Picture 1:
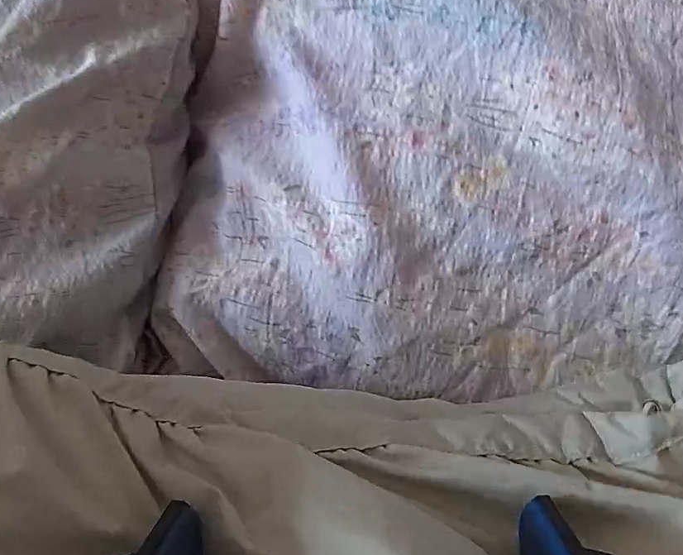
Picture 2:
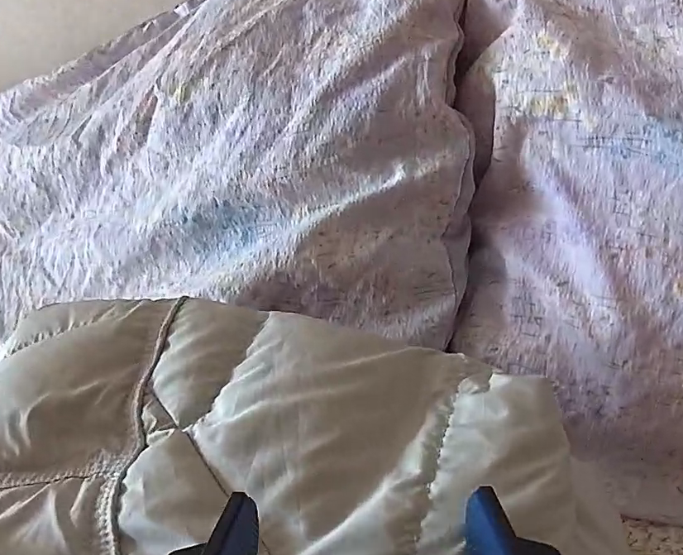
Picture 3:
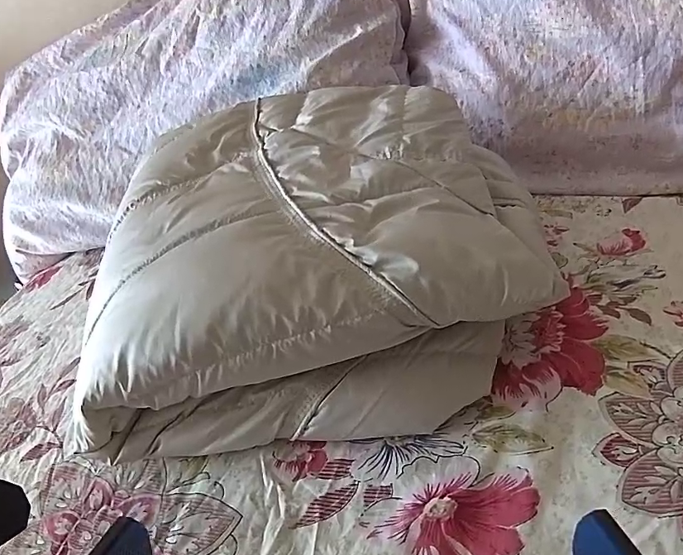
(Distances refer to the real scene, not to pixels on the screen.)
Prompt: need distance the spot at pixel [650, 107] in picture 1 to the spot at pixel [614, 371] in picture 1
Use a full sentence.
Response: The direct distance between the spot at pixel [650, 107] in picture 1 and the spot at pixel [614, 371] in picture 1 works out to 0.107 meters.

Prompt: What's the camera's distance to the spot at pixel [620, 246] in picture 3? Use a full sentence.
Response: From where the picture was taken, the spot at pixel [620, 246] in picture 3 is about 0.349 meters away.

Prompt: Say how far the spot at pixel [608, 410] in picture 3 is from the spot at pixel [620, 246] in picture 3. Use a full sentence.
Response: From the spot at pixel [608, 410] in picture 3 to the spot at pixel [620, 246] in picture 3 it is 0.162 meters.

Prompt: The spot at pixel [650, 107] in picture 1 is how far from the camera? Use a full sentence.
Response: The camera is separated from the spot at pixel [650, 107] in picture 1 by 0.159 meters.

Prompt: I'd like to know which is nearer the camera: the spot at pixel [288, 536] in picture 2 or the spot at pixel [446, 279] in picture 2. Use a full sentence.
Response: Between the spot at pixel [288, 536] in picture 2 and the spot at pixel [446, 279] in picture 2, the one more in the foreground is the spot at pixel [288, 536] in picture 2.

